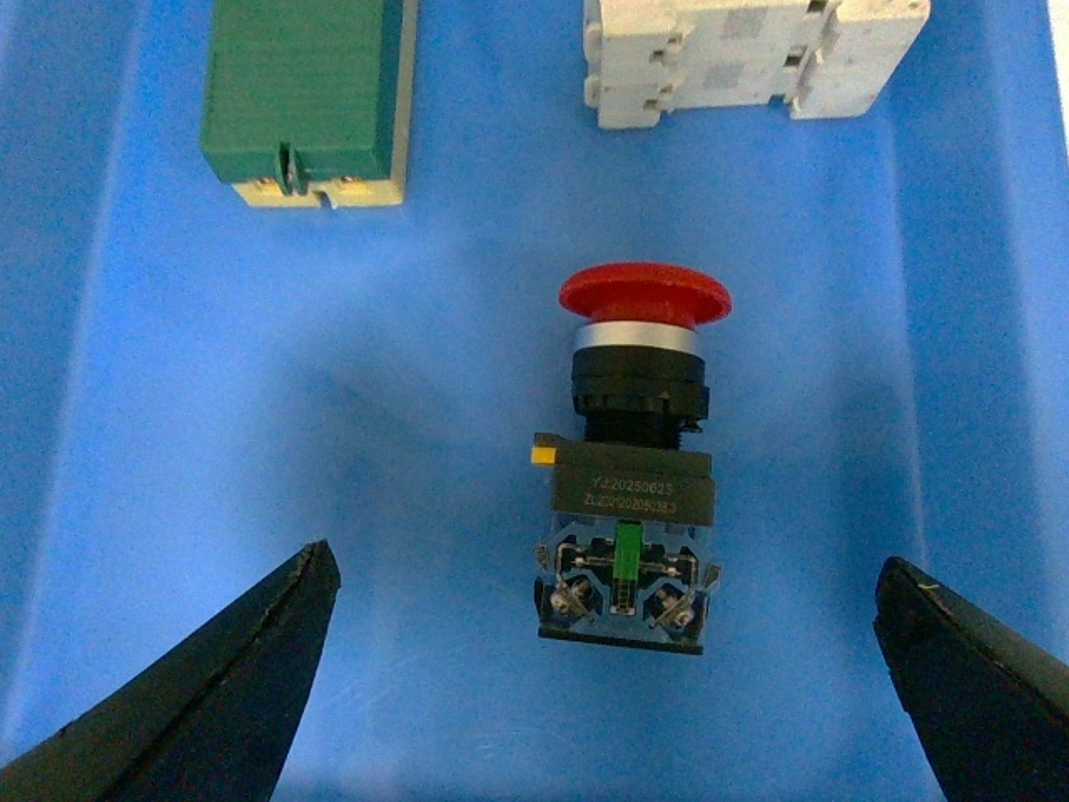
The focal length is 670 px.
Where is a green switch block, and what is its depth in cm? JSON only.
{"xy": [309, 101], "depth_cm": 15.6}
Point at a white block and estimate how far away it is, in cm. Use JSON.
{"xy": [752, 59], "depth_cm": 16.0}
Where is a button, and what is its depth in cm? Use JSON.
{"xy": [635, 451], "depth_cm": 13.1}
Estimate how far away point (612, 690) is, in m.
0.153
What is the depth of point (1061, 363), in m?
0.134
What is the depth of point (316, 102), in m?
0.156
